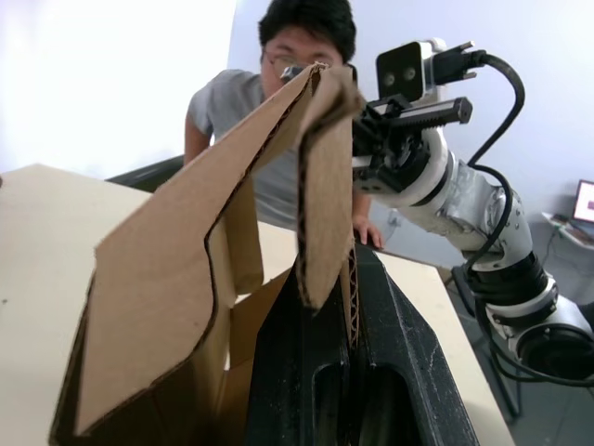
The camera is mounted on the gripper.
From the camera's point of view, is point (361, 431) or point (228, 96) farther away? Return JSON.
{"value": "point (228, 96)"}
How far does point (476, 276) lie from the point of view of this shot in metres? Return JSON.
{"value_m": 0.331}
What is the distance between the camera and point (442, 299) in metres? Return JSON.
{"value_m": 0.589}
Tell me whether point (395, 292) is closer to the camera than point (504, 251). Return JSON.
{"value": true}
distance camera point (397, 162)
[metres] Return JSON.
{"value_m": 0.242}
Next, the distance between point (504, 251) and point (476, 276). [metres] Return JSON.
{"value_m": 0.040}
